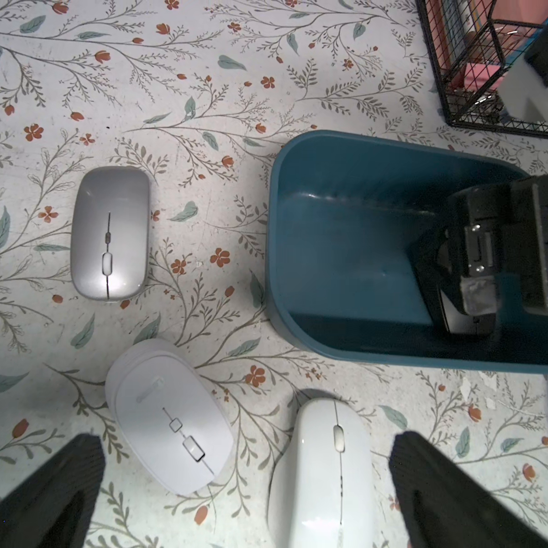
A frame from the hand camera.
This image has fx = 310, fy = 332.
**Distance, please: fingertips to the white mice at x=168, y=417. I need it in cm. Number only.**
11.5

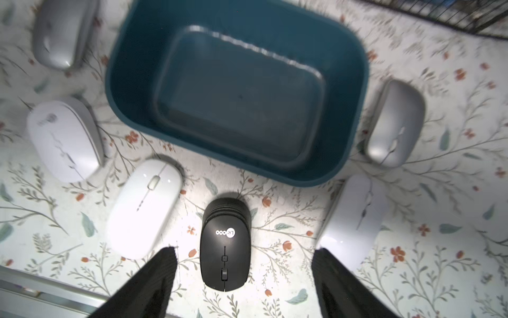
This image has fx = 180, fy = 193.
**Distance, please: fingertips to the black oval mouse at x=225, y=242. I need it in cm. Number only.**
9.6

